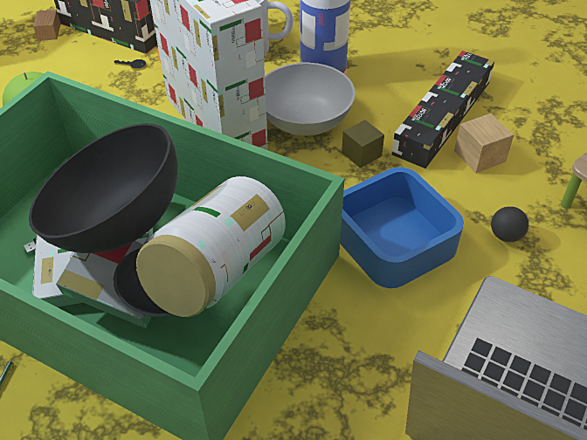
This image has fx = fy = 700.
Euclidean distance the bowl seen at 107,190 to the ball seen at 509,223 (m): 0.427
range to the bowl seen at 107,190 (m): 0.711
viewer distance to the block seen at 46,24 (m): 1.035
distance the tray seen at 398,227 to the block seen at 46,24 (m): 0.624
